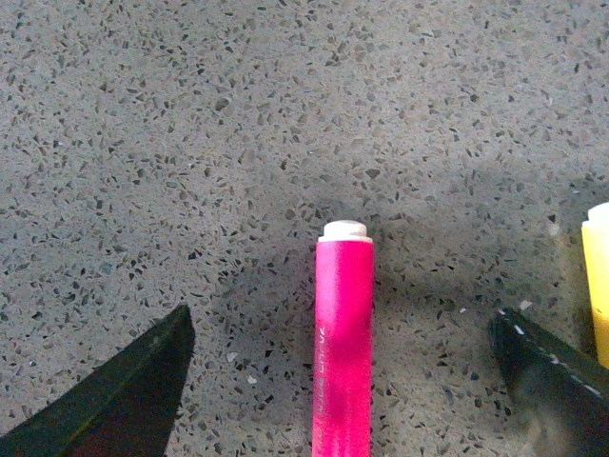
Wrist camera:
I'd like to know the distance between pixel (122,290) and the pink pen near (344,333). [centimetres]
6.7
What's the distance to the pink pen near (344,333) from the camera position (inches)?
3.7
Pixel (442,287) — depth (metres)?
0.104
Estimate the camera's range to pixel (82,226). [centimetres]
11.5
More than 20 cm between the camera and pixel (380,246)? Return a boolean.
false
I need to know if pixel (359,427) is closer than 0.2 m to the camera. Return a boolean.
true
